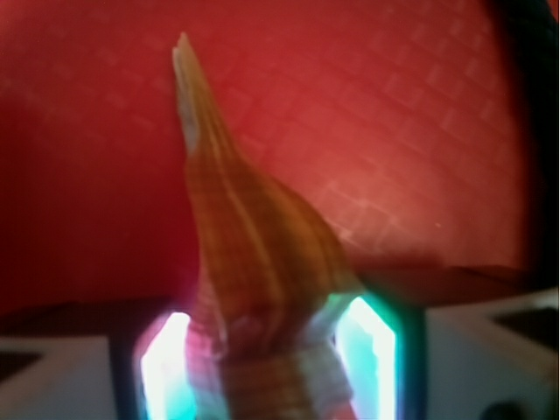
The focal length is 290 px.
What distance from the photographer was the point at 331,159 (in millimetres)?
68

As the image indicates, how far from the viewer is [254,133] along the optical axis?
0.068 m

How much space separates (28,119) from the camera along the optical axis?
6.5cm

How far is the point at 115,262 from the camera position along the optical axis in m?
0.065

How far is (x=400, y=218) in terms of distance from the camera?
6.9cm

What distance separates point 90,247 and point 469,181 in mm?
94

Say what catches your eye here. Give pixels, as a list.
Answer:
- shell [244,236]

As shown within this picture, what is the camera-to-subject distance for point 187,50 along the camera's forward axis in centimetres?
6.7

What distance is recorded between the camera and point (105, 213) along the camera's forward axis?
0.066 metres

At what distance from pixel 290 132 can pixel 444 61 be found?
46mm

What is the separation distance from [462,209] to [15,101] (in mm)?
115

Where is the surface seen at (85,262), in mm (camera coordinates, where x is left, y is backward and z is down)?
(42, -65, 11)

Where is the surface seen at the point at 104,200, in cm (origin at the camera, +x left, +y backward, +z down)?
(3.7, -6.6, -0.3)

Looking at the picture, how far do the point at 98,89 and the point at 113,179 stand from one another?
2.2 centimetres

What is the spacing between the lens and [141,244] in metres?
0.066
